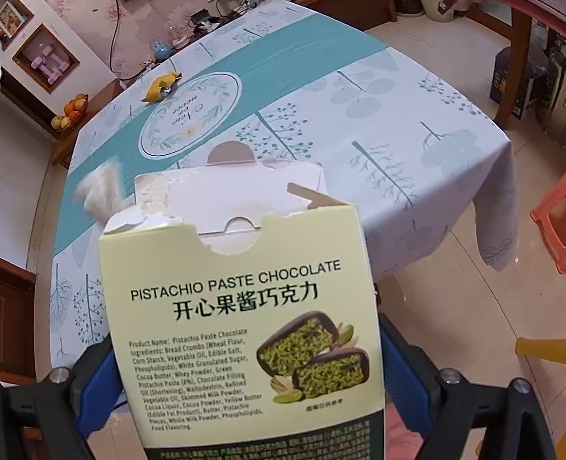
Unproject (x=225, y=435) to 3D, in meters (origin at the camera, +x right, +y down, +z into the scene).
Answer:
(-0.017, 0.068, 0.077)

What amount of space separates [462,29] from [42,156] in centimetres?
394.9

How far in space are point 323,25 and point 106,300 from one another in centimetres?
54.7

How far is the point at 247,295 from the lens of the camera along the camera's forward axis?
8.7cm

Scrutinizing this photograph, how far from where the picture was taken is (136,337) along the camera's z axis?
0.256ft

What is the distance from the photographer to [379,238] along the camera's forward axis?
25.8 centimetres

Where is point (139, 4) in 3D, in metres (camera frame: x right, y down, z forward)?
(-0.792, -1.334, 1.143)

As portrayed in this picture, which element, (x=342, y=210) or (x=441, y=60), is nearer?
(x=342, y=210)

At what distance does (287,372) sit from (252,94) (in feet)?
1.272

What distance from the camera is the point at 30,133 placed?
7.017 ft

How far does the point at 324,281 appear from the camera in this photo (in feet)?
0.303

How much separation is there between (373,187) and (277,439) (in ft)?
0.734

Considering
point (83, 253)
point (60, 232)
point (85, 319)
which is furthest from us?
point (60, 232)

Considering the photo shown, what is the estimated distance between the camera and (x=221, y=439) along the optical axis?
0.249 feet

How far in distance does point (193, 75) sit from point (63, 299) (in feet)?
1.550

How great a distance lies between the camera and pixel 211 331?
8.3 cm

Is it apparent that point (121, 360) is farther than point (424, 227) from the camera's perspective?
No

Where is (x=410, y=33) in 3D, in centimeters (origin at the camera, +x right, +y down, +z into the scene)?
(82.6, -120.5, 135.8)

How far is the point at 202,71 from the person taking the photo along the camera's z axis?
488mm

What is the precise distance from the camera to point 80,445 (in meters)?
0.037

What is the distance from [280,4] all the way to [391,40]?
3.943ft

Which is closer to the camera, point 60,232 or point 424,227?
point 424,227

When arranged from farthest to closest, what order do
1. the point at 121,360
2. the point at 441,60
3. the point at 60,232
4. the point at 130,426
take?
the point at 441,60 > the point at 130,426 > the point at 60,232 > the point at 121,360
